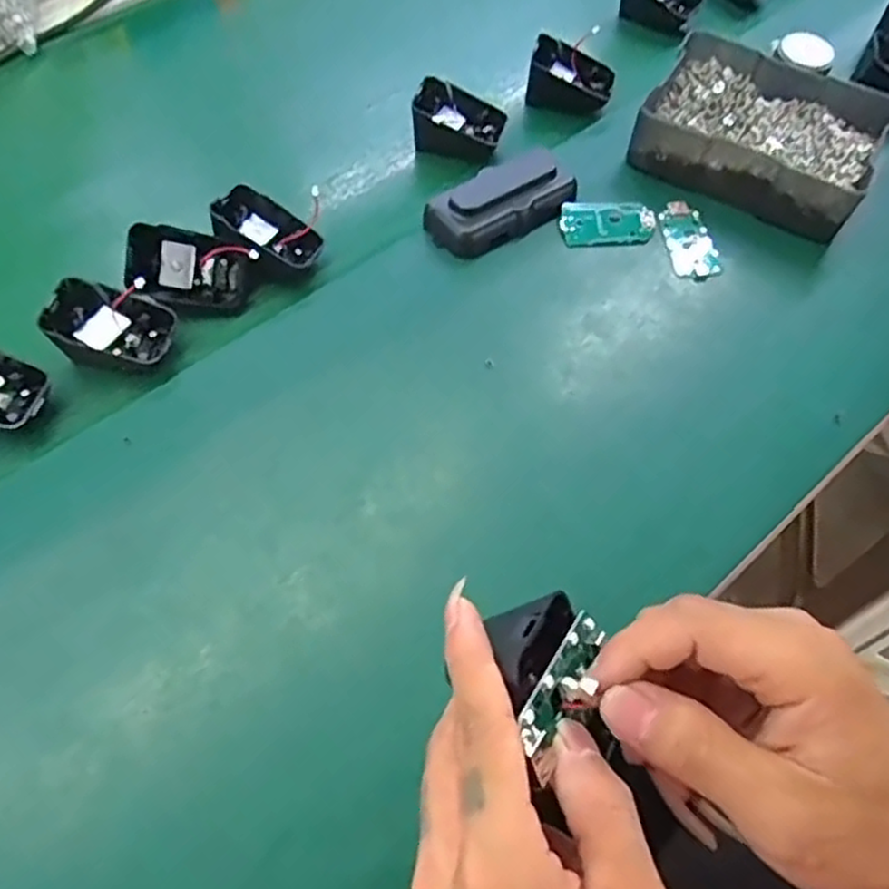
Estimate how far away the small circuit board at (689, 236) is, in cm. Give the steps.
Opposite edges: (676, 200), (702, 281)
Real size ~ 5.8 cm
Size in the image = sqrt((702 - 676)**2 + (281 - 200)**2) = 85 px
Focal length ~ 720 px
Distance from the camera = focal length * real size / size in the image = 720 * 5.8 / 85 = 49.1 cm
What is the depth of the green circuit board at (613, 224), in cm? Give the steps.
Opposite edges: (558, 224), (656, 224)
Real size ~ 6.7 cm
Size in the image = 656 - 558 = 98 px
Distance from the camera = focal length * real size / size in the image = 720 * 6.7 / 98 = 49.2 cm
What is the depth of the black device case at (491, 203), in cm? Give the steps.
Opposite edges: (433, 242), (561, 168)
Real size ~ 10.2 cm
Size in the image = sqrt((561 - 433)**2 + (242 - 168)**2) = 148 px
Distance from the camera = focal length * real size / size in the image = 720 * 10.2 / 148 = 49.6 cm
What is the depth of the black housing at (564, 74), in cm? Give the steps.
Opposite edges: (529, 67), (611, 90)
Real size ~ 6.7 cm
Size in the image = sqrt((611 - 529)**2 + (90 - 67)**2) = 85 px
Distance from the camera = focal length * real size / size in the image = 720 * 6.7 / 85 = 56.8 cm
